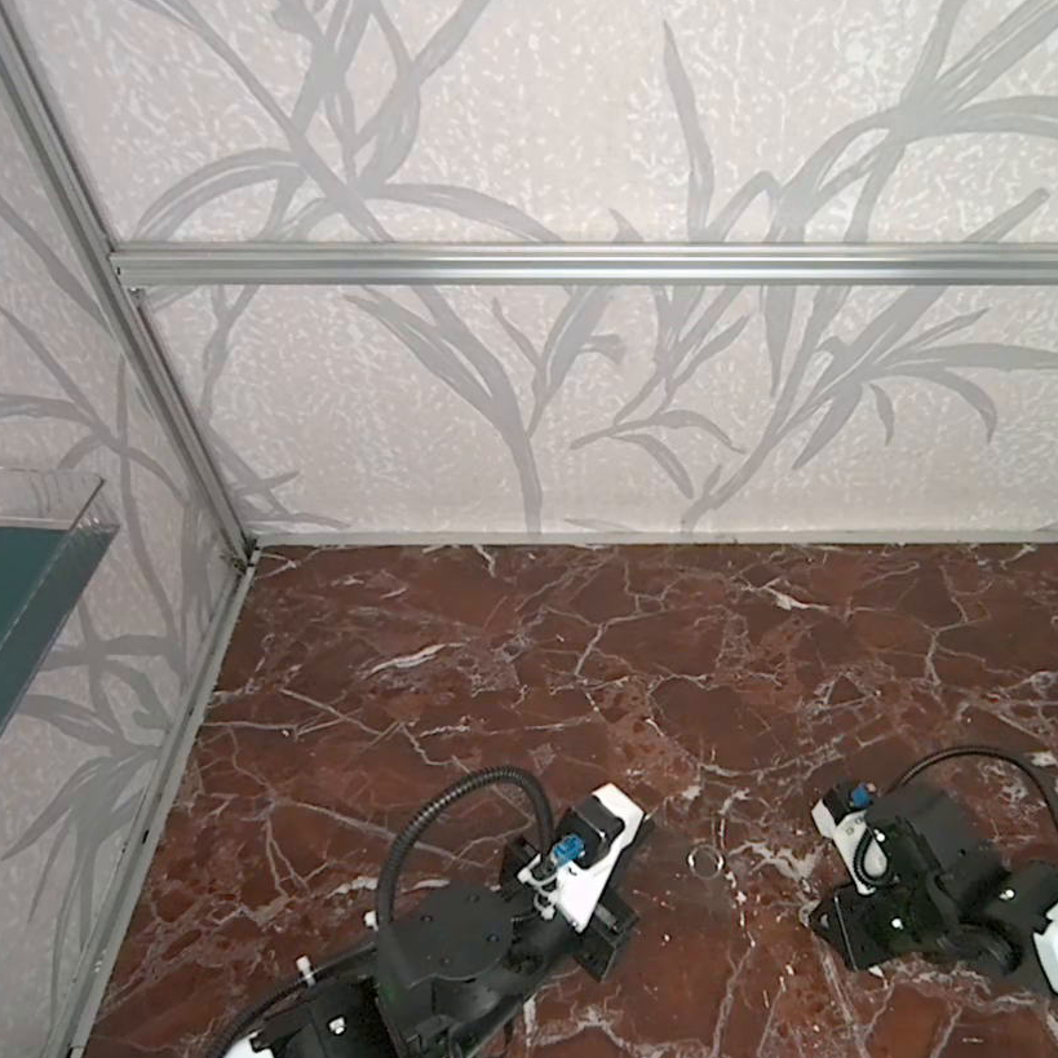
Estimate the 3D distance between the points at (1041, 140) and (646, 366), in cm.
44.9
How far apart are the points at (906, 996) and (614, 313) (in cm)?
74.9
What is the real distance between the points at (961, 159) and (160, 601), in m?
0.98
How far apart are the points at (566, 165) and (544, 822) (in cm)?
65.9
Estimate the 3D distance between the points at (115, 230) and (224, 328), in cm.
13.4
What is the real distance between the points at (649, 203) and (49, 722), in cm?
76.6
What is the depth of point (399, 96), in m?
0.86
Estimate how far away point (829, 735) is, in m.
1.05
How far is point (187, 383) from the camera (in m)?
1.08
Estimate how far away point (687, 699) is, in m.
1.08
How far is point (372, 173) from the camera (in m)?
0.91
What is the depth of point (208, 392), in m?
1.09
